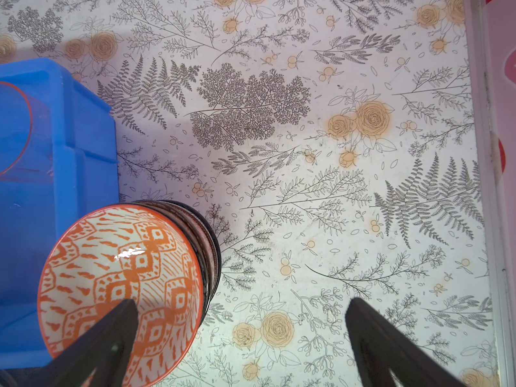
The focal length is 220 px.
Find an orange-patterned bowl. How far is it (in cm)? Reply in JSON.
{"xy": [123, 277], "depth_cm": 19.7}
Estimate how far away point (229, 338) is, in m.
0.264
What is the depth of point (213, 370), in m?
0.263
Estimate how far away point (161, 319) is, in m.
0.186
